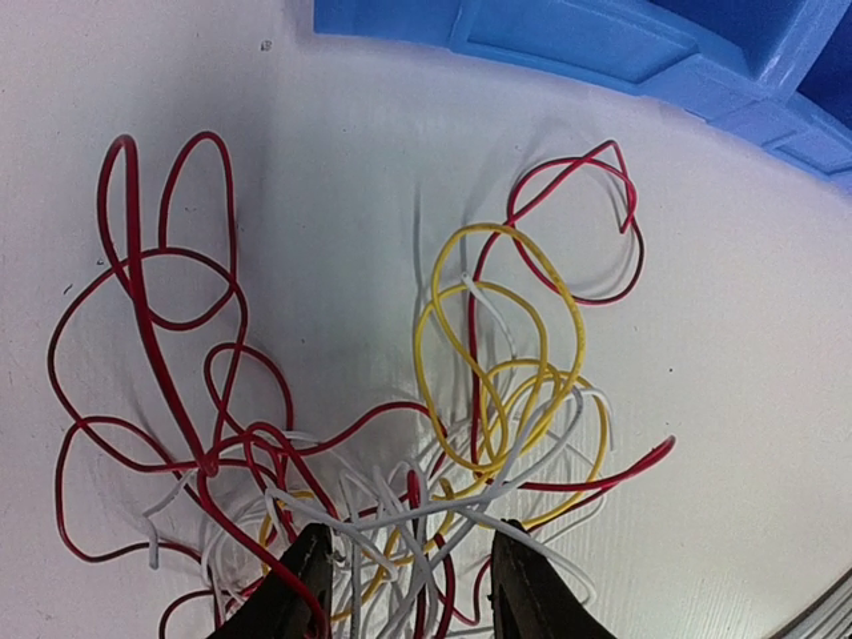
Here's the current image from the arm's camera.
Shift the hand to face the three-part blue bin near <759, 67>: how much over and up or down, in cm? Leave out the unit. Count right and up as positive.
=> +11.5, +11.7
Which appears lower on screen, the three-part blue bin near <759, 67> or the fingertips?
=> the fingertips
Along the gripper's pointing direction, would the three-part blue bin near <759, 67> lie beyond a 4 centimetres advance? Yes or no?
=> yes
